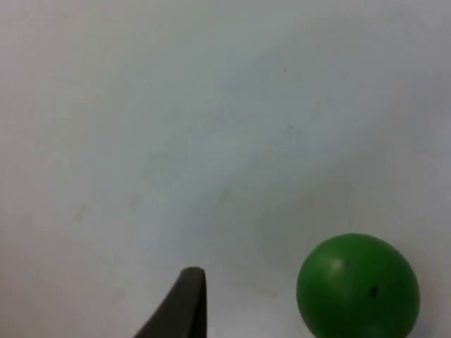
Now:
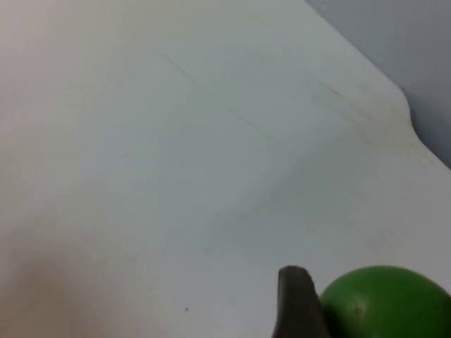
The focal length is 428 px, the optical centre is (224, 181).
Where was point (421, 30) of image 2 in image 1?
out of view
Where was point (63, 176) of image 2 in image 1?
out of view
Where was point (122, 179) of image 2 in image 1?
[43, 68]
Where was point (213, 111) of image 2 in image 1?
out of view
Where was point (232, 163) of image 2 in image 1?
[254, 28]
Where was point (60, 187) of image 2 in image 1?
out of view
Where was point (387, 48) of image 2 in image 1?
out of view
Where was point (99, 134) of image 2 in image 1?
out of view
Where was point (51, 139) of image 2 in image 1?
out of view
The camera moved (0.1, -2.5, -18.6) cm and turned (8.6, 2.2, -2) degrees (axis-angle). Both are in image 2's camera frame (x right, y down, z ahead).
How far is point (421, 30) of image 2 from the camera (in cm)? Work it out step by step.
Match in image 1: out of view, so can't triangulate
Depth ≈ 41.0 cm
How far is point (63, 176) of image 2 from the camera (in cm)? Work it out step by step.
Match in image 1: out of view, so can't triangulate
Depth ≈ 39.8 cm
